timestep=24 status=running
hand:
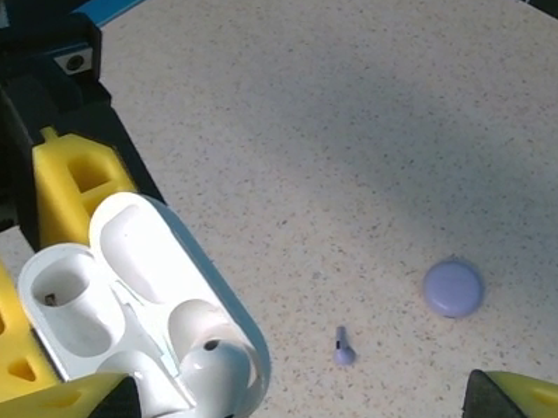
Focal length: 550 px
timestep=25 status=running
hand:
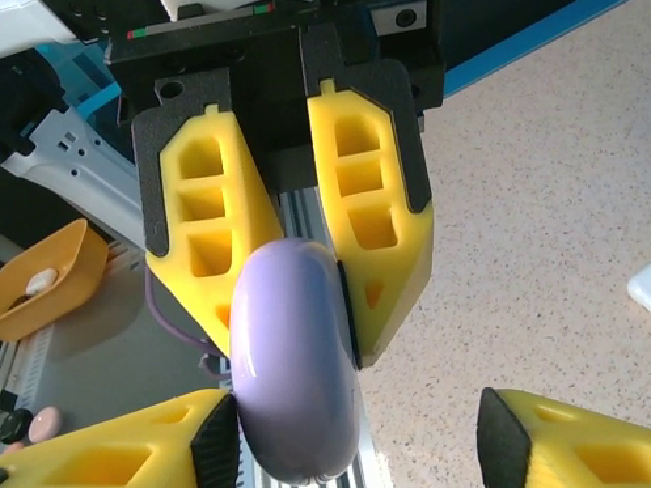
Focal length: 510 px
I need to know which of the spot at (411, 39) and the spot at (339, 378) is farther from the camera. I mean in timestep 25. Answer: The spot at (411, 39).
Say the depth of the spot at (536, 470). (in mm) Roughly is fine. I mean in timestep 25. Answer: 65mm.
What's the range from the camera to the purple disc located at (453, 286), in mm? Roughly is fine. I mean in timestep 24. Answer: 456mm.
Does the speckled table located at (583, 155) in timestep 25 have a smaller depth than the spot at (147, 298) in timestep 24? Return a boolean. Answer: False
